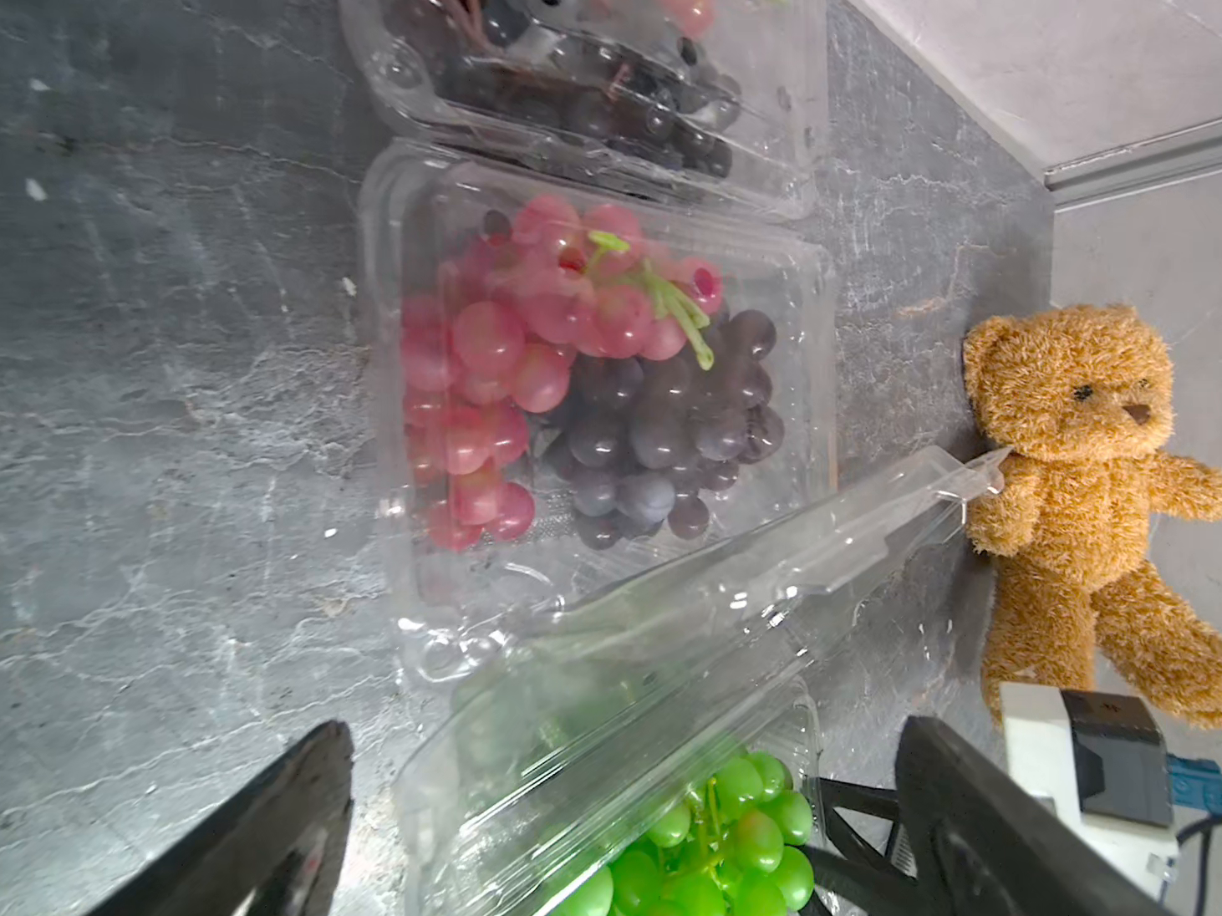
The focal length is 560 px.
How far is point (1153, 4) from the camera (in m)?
0.369
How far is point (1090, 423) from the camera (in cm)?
38.5
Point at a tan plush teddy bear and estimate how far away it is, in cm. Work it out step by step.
Position in the image: (1068, 373)
Endpoints: (1086, 306), (1122, 673)
Apparent size = √((1122 − 1086)² + (673 − 306)²) = 369 px
Real size ≈ 26.3 cm
Depth = focal length × real size ÷ apparent size = 560 × 26.3 ÷ 369 = 39.9 cm
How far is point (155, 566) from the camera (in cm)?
15.5
